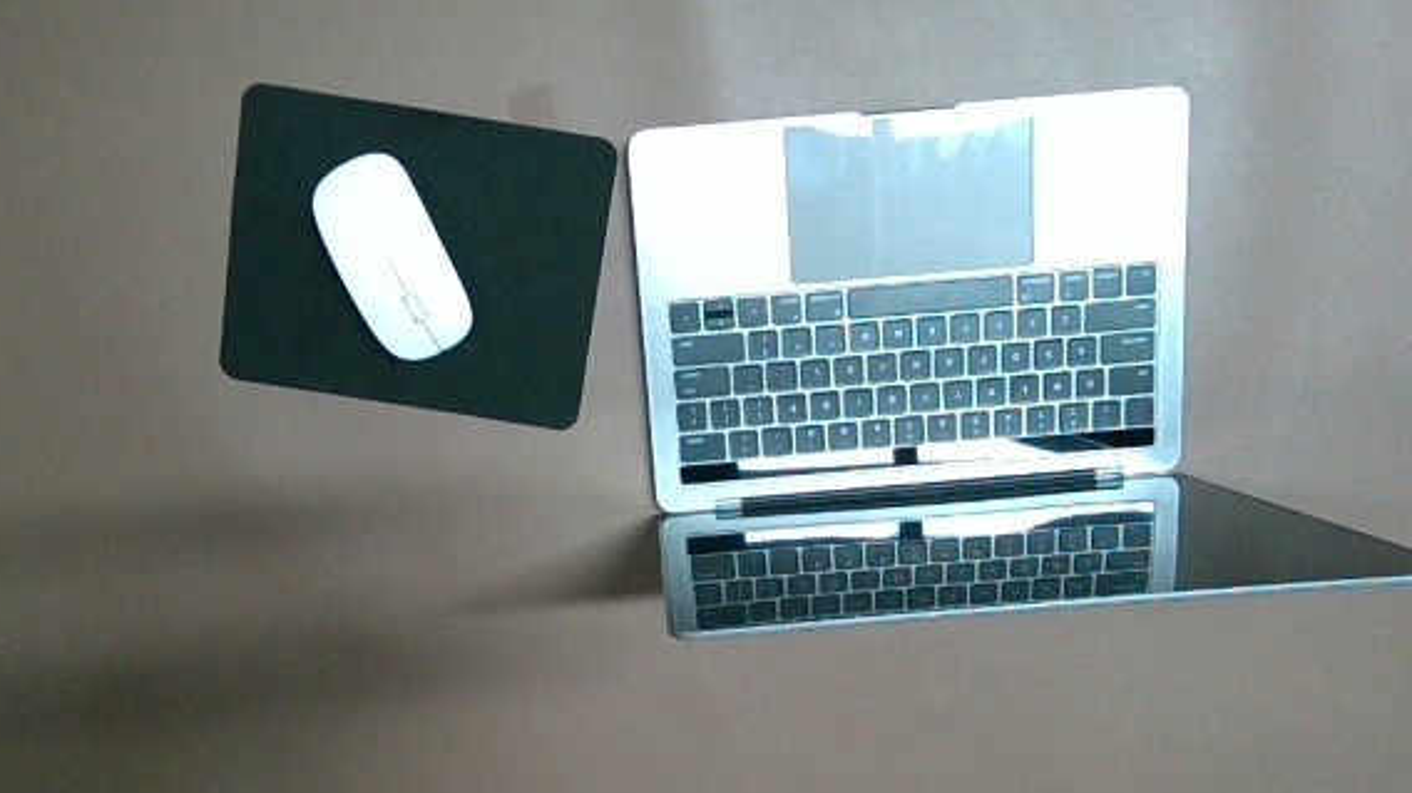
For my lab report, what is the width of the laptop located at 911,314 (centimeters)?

30.1

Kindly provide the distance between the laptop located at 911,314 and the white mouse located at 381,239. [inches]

11.5

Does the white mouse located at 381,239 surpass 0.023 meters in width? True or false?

true

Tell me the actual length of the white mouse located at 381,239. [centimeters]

11.1

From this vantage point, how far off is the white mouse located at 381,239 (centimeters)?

51.1

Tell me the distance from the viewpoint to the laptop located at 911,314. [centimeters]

53.5

